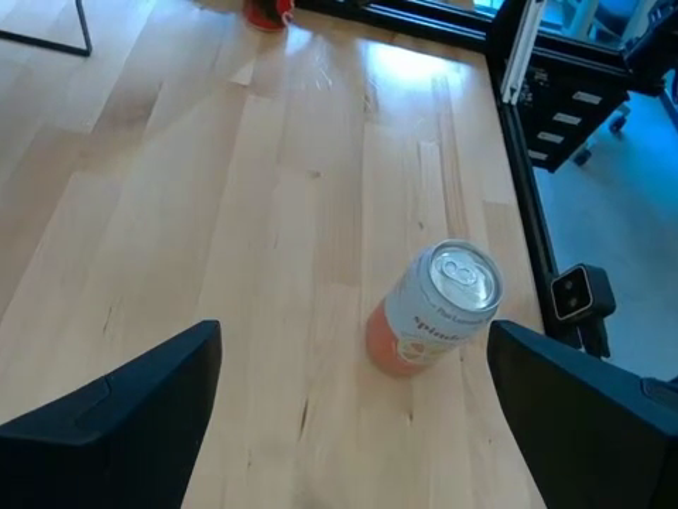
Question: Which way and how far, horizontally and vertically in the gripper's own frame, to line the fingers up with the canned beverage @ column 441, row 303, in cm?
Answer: right by 7.4 centimetres, then down by 7.1 centimetres

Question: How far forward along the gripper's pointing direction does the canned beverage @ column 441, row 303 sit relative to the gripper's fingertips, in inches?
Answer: 6.7 inches

